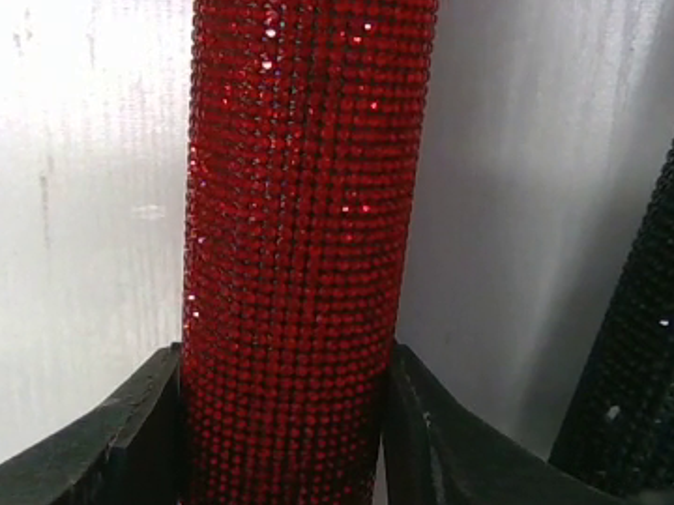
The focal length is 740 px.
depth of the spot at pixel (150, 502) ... 9.6 cm
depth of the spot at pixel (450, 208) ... 14.6 cm
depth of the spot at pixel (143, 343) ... 16.8 cm
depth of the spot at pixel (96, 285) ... 16.6 cm
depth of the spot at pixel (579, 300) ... 14.5 cm
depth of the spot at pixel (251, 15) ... 10.7 cm
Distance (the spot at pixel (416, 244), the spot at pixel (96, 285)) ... 7.3 cm
